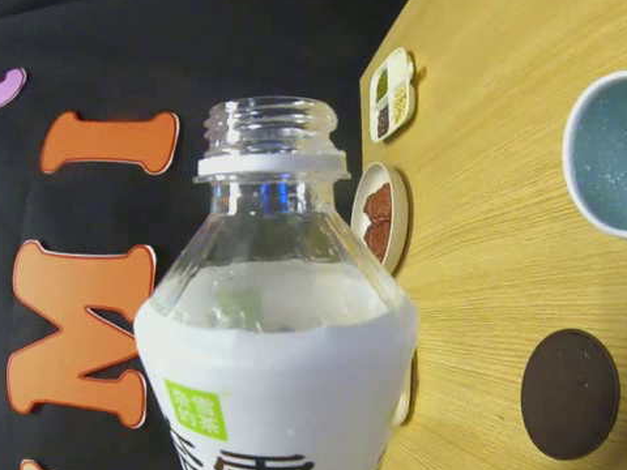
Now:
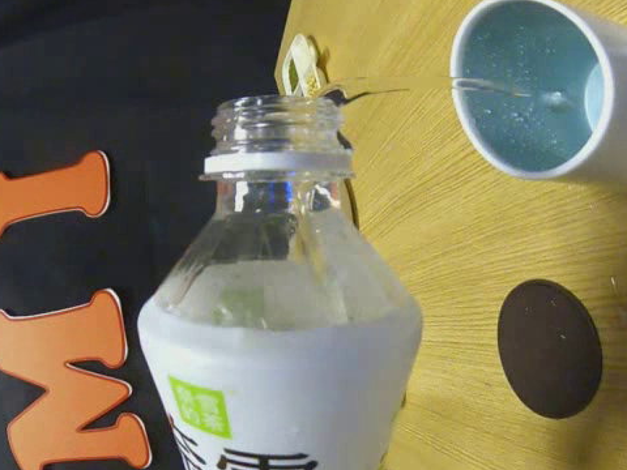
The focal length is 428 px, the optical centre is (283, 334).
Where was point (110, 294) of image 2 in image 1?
[148, 250]
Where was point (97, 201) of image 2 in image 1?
[159, 160]
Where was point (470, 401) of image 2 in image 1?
[479, 431]
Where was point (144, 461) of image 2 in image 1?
[136, 421]
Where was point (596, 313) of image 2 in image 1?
[622, 370]
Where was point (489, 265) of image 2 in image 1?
[533, 307]
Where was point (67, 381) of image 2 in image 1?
[82, 326]
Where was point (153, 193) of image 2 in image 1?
hidden
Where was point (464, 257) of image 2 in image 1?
[511, 293]
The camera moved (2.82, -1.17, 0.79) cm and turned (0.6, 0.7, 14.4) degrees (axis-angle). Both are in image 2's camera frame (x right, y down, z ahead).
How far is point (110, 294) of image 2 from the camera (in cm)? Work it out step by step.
In image 1: (148, 250)
Lens distortion: too large to triangulate
Depth ≈ 73.8 cm
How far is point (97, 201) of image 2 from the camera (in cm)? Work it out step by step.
In image 1: (159, 160)
Lens distortion: too large to triangulate
Depth ≈ 73.7 cm
